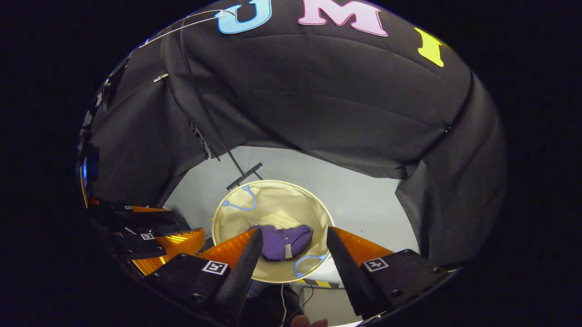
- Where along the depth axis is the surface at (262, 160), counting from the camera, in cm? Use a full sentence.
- From where the picture was taken, the surface at (262, 160) is about 99.4 centimetres away.
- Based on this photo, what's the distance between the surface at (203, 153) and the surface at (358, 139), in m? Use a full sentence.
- The segment joining the surface at (203, 153) and the surface at (358, 139) has a length of 1.260 metres.
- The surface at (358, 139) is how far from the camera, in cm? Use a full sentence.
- The camera sees the surface at (358, 139) at a depth of 71.2 centimetres.
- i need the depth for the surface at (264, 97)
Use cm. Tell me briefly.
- The surface at (264, 97) sits 64.4 centimetres from the camera.
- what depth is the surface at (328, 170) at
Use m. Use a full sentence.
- Seen from the camera, the surface at (328, 170) lies at a depth of 0.906 metres.
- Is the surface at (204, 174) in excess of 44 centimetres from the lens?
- yes
